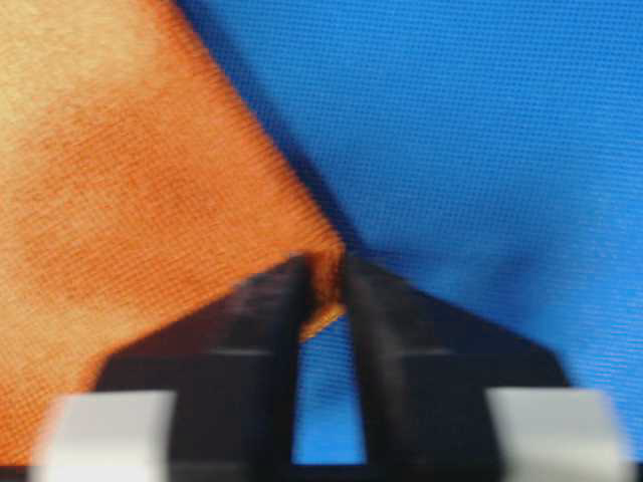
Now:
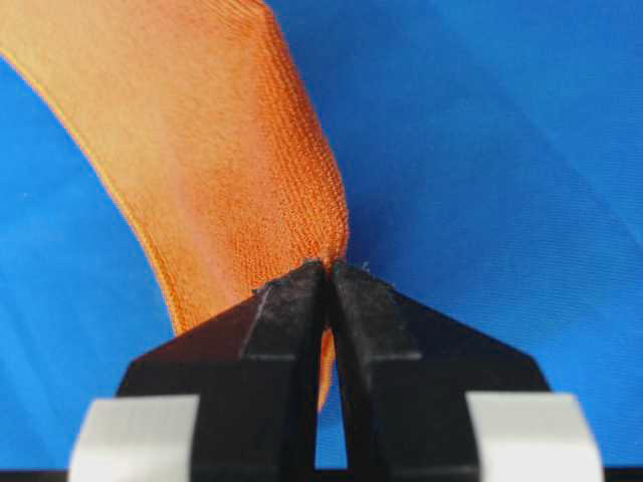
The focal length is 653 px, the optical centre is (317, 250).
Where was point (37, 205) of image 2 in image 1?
out of view
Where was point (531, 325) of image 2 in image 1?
[586, 220]
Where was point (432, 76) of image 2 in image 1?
out of view
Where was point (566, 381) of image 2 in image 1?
[633, 308]
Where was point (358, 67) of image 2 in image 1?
out of view
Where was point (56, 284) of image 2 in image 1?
out of view
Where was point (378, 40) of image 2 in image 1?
out of view
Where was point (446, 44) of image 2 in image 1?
out of view
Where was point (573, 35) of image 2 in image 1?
out of view
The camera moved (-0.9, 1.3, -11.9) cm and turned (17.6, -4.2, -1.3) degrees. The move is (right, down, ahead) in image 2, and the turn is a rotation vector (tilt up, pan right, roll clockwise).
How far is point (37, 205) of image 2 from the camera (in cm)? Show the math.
Same point in image 1: out of view, so can't triangulate
Estimated depth ≈ 31.9 cm
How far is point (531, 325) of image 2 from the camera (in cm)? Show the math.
Same point in image 1: (586, 220)
Lens distortion: small
Corrected for the turn = (586, 220) rotated by (-17.6, 4.2, 1.3) degrees = (653, 435)
Disparity in x = 653 - 531 = 122 px
Pixels from centre = 653 - 317 = 336 px
Depth = (focal length · move right - pixels from centre · move ahead) / disparity = (653 · (-0.9) - 336 · (-11.9)) / 122 = (-587.7 - (-3998.4)) / 122 = 3410.7 / 122 = 28.0 cm
